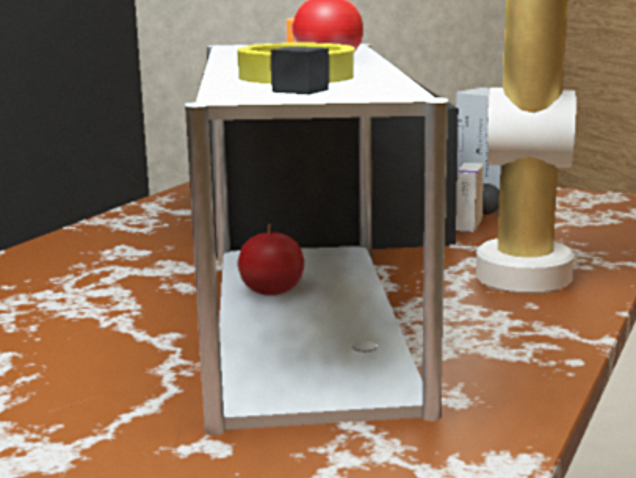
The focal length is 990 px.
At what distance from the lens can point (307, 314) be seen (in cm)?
96.5

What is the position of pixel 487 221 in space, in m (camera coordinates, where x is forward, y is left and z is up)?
(1.323, -0.229, 0.023)

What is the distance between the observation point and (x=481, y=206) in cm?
132.1

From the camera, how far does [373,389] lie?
795mm

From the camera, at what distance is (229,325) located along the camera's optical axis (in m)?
0.942

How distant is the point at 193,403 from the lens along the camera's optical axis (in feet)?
2.639

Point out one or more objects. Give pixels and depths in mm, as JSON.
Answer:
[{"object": "box", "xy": [469, 196], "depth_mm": 1263}, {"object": "cube", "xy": [299, 71], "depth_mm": 723}]

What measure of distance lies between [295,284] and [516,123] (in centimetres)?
28.0

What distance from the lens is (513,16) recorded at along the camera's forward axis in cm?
97.6

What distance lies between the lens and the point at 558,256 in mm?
1050

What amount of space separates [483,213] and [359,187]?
266 mm

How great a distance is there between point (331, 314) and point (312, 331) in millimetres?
48

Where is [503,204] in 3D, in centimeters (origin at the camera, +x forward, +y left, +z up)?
(105.0, -19.9, 3.7)

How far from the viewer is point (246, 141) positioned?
1.156 m

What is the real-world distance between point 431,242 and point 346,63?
0.174m
